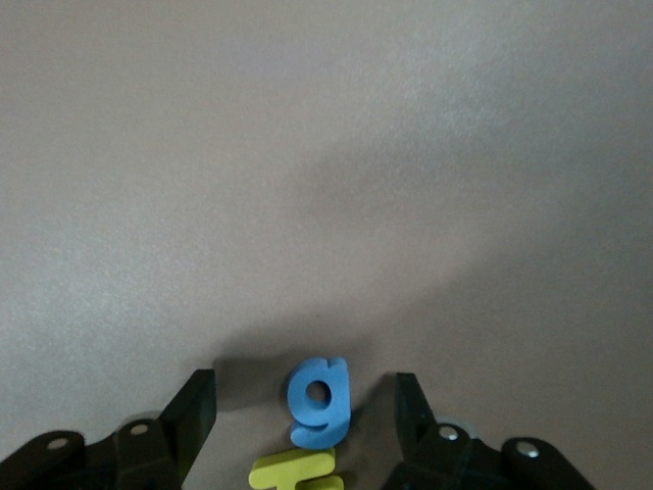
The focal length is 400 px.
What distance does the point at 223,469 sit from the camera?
6.17 inches

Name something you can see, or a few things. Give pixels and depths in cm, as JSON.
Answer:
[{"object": "blue rounded letter", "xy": [319, 401], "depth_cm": 15.5}, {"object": "yellow letter", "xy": [294, 470], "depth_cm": 14.9}]

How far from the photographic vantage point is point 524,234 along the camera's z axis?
154 mm

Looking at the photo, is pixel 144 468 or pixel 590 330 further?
pixel 590 330

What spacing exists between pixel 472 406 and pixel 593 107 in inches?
4.97

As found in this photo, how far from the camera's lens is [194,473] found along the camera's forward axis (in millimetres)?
156

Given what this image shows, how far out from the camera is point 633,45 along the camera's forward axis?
151 mm

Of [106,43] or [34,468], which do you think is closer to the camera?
[34,468]

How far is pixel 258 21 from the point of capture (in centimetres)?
14.8

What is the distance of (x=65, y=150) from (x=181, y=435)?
11.3cm

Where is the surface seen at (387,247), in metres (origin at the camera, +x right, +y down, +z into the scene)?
(0.022, -0.001, 0.153)

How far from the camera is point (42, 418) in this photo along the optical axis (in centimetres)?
15.4

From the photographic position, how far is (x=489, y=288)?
0.508 feet

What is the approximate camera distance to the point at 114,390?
154 mm

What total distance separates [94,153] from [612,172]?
20.1 cm

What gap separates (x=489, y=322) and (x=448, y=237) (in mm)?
37

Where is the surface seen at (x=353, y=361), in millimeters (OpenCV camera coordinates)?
(9, 44, 155)
